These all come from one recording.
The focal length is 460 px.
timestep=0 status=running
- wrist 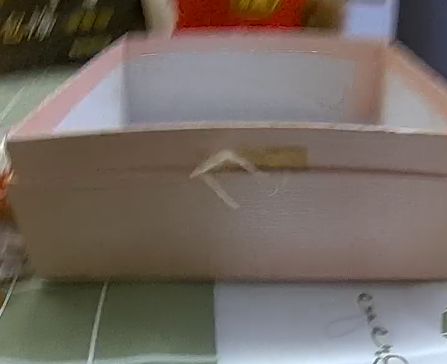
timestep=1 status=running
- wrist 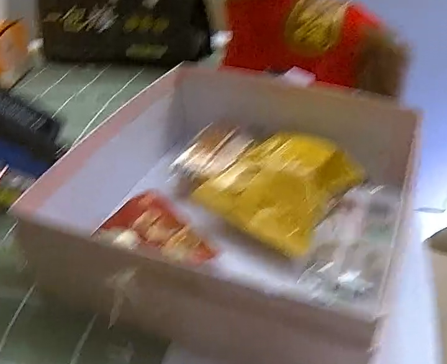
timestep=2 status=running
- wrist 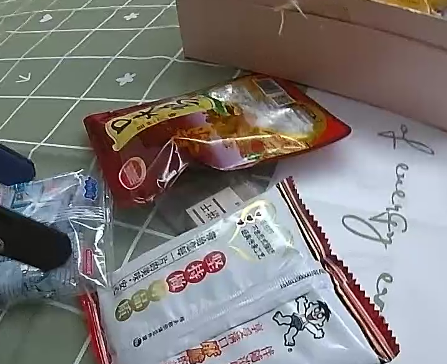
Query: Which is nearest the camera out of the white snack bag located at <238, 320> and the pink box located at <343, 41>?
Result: the white snack bag
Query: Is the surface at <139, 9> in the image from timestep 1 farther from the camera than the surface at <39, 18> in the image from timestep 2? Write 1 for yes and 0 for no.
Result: 1
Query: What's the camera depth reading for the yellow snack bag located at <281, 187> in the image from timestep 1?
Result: approximately 29.3 centimetres
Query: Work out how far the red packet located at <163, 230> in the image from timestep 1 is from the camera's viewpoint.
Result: approximately 28.5 centimetres
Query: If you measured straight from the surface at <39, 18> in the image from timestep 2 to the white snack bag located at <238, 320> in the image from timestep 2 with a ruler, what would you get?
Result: approximately 40.6 centimetres
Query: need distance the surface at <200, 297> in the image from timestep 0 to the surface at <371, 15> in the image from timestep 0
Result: approximately 131.4 centimetres
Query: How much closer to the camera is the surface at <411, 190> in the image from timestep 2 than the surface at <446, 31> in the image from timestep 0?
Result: 254.6 centimetres
